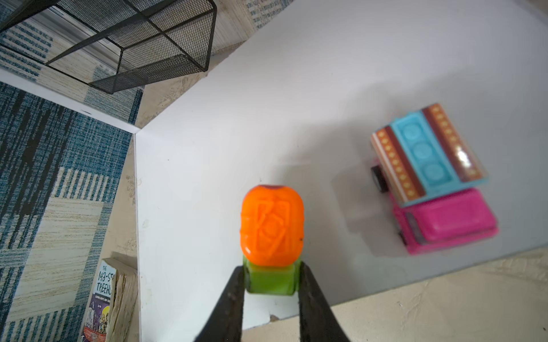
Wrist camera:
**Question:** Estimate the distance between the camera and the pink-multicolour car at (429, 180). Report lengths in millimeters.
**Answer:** approx. 66mm

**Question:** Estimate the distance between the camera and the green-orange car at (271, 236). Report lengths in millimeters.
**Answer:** approx. 72mm

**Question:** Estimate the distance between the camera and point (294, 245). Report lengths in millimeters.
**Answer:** approx. 72mm

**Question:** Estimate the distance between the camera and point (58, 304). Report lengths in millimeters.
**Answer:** approx. 477mm

